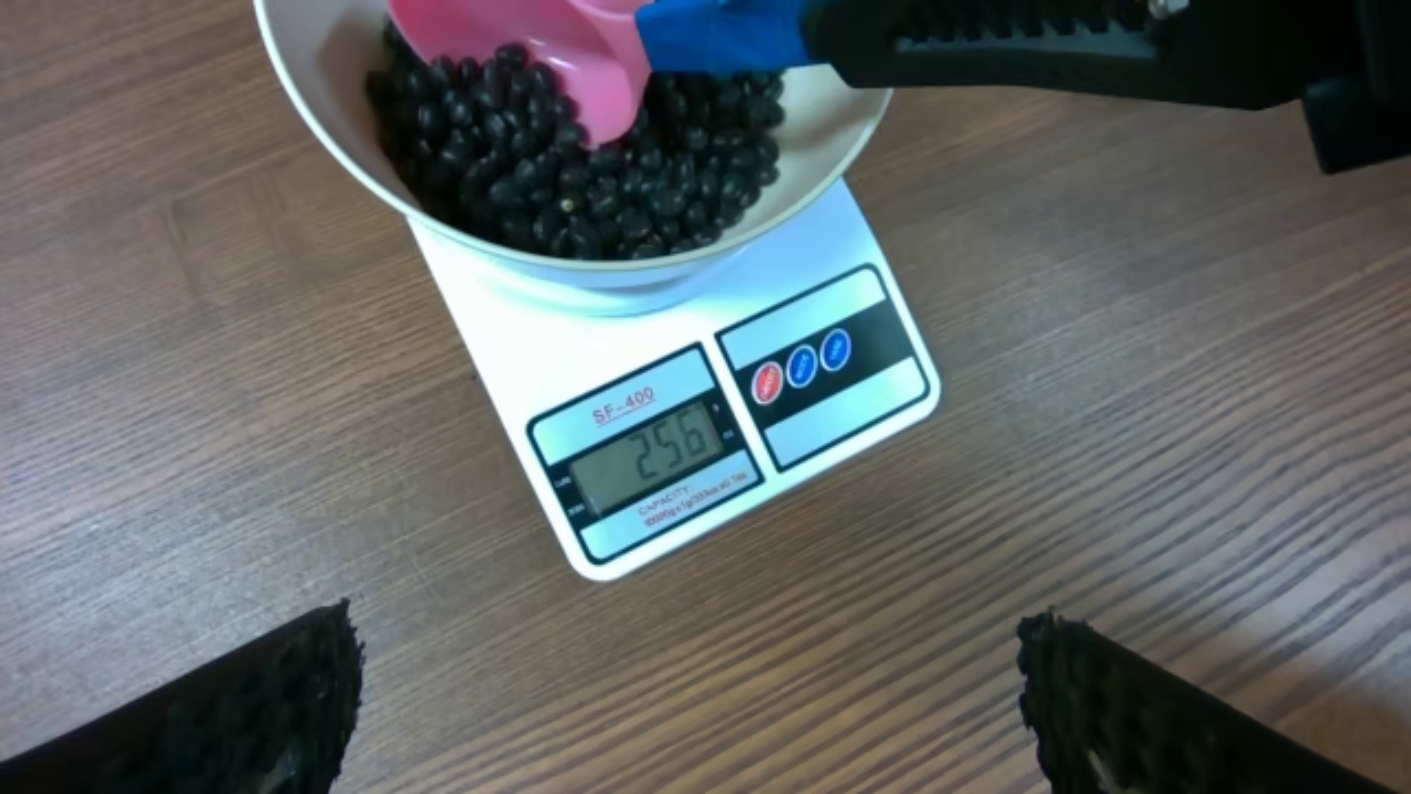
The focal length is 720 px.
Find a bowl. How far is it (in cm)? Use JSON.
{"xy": [320, 31], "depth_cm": 19.5}
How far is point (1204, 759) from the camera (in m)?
0.066
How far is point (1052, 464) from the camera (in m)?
0.294
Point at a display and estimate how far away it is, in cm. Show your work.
Position in the image: (669, 444)
Edge pixels: (580, 491), (711, 424)
Span in pixels = √((711 − 580)² + (491 − 424)²) = 147 px
Real span ≈ 5.2 cm
Distance from the camera = focal length × real span ÷ span in pixels = 720 × 5.2 ÷ 147 = 25.5 cm
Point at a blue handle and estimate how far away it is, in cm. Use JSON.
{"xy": [717, 36], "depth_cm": 16.6}
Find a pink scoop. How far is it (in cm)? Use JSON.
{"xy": [580, 36], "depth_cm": 20.6}
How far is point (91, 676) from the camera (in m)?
0.237
